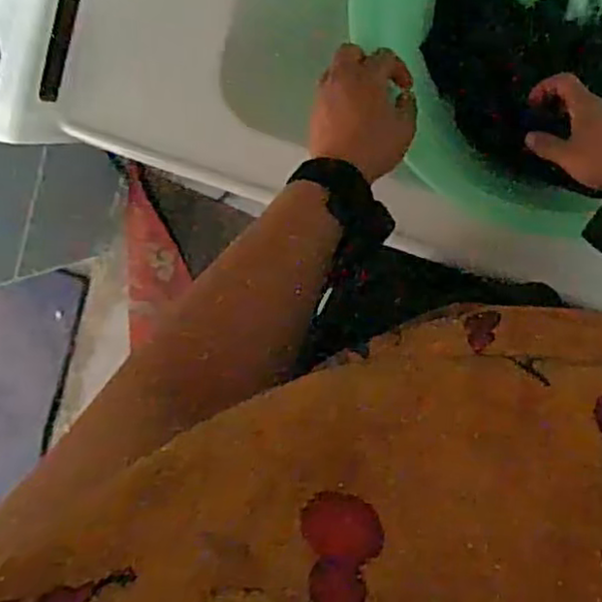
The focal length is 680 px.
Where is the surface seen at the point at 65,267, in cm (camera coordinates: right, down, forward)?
(-46.8, -8.6, 157.1)

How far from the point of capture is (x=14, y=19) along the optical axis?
58.6cm

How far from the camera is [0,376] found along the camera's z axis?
5.735ft

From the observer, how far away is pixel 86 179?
150.7 centimetres

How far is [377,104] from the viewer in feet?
1.631

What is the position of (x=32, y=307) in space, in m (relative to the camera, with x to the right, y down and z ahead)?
(-0.531, -0.002, 1.590)

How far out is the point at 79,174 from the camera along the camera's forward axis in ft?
4.872

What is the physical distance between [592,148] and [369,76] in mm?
174

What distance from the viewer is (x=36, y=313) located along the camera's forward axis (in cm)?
160.3

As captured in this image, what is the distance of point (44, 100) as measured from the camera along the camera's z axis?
1.970ft

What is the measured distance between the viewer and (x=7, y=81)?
23.27 inches

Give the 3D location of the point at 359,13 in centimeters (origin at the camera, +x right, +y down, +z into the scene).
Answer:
(4.7, -22.9, 51.9)

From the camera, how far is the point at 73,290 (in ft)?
5.321
